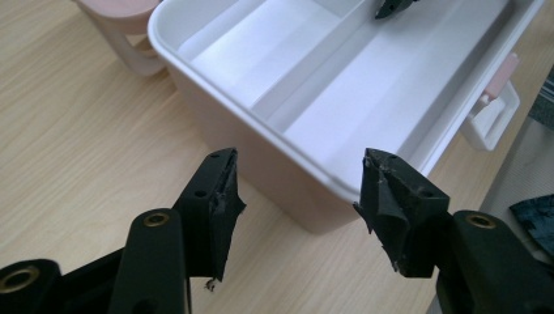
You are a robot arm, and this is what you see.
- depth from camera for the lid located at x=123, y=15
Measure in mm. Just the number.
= 158
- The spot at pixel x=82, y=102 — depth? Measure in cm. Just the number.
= 27.4
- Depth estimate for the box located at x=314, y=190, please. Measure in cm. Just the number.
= 14.1
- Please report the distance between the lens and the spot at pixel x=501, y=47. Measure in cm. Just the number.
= 15.5
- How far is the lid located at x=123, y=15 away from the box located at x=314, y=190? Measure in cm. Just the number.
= 14.3
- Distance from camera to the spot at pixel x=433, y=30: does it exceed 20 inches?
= no
